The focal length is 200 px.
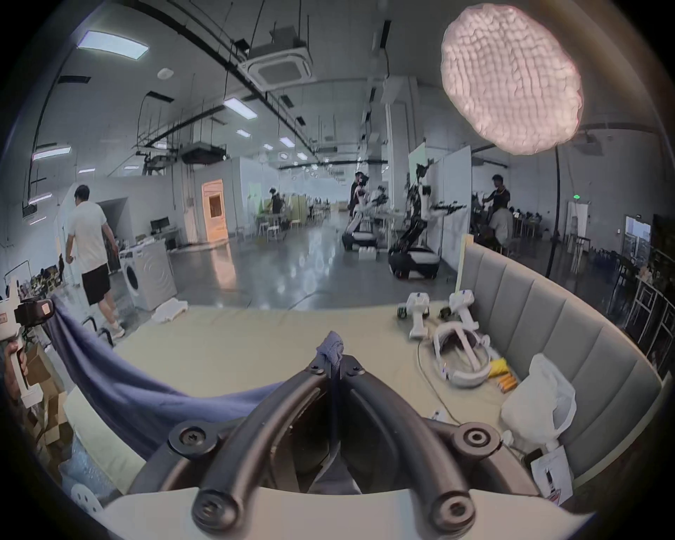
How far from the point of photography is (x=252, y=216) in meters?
6.493

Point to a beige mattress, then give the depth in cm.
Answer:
(237, 351), 74.1 cm

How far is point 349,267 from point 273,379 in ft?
8.713

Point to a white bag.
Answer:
[540, 402]

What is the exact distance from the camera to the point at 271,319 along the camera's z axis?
3.259 feet

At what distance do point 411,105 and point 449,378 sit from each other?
21.916 ft

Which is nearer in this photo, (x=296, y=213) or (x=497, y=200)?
(x=497, y=200)

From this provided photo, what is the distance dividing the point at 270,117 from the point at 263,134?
2.429 ft

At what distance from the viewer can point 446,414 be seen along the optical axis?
0.400 meters

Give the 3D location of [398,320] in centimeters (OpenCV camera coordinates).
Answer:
(30.1, 24.6, 93.6)

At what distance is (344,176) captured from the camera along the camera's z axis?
257.38 inches

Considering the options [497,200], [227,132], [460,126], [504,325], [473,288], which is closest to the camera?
[504,325]

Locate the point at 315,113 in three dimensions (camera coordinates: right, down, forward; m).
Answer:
(-0.808, -5.770, 5.851)

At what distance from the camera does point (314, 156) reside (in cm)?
646.3

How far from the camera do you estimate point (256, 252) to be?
4443 millimetres

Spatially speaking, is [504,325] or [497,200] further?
[497,200]

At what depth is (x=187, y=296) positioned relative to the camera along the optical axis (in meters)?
2.308

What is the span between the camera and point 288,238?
5711 mm

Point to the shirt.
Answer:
[121,387]

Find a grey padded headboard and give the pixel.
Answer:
(555,328)

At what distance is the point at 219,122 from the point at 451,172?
7.457 meters

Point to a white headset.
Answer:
(461, 361)
